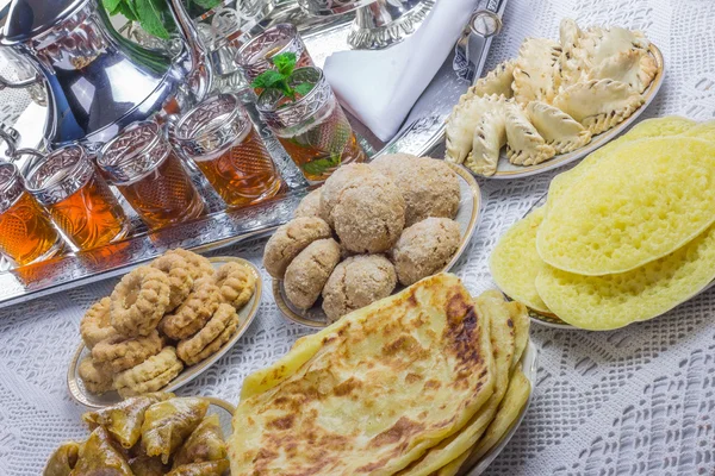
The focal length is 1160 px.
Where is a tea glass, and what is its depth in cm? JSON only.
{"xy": [311, 126], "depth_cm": 94.0}
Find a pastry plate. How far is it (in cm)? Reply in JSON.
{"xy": [466, 226], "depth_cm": 85.3}
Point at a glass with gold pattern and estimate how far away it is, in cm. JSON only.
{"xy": [228, 151], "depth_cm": 96.1}
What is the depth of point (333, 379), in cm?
74.0
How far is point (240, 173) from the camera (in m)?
0.989
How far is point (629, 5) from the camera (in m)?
0.974
